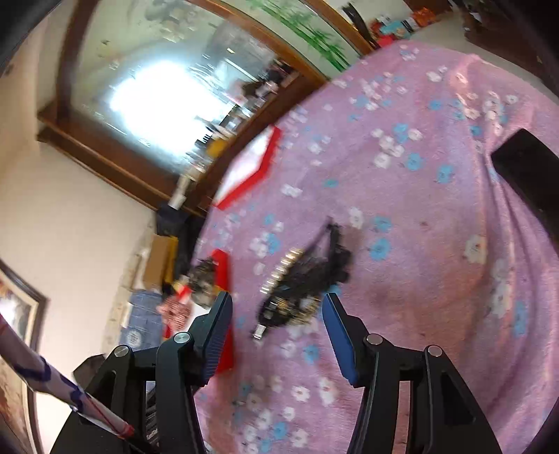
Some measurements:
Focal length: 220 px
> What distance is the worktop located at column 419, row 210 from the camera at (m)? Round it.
about 0.17 meters
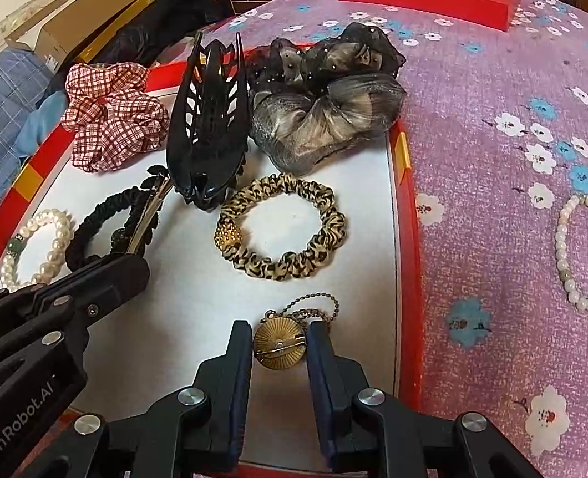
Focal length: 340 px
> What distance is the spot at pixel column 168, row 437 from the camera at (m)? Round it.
about 0.06 meters
